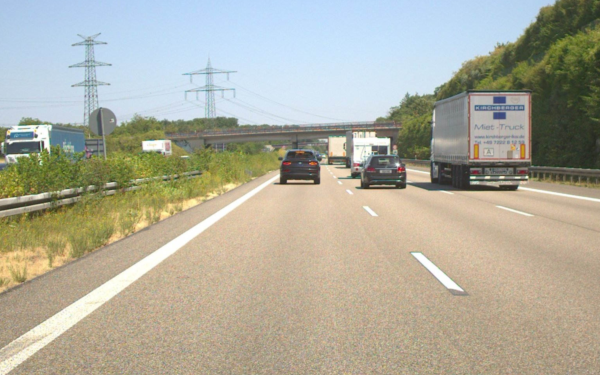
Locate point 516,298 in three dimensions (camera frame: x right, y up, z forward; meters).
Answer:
(2.28, -1.16, 14.10)

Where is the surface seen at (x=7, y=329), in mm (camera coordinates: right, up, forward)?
(-2523, -1218, 11623)

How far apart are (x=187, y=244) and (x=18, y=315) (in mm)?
9408

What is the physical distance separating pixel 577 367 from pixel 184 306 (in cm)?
489

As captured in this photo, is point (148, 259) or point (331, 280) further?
point (148, 259)

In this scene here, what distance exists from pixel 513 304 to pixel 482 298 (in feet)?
1.63

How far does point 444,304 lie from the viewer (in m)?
13.6

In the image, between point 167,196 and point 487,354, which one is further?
point 167,196

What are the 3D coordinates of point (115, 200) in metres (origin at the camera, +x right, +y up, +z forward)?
(-4.05, -0.27, 29.57)

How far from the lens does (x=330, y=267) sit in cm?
1775

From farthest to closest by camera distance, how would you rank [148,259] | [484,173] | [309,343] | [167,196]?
[484,173] > [167,196] > [148,259] > [309,343]

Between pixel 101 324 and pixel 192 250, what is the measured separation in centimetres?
905

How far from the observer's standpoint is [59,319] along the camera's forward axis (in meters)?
12.1

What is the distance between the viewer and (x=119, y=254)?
779 inches

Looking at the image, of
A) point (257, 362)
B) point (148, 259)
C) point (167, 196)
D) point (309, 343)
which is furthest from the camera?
point (167, 196)

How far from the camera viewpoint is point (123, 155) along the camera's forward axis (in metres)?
36.9

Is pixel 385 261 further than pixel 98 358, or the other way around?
pixel 385 261

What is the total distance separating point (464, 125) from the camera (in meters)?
58.6

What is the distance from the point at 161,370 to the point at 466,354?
233 cm

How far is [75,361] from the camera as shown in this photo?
32.1 ft

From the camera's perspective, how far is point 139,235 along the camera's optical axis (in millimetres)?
24621

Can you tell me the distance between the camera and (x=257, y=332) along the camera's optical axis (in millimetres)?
11415

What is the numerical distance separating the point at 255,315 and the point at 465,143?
46.8m
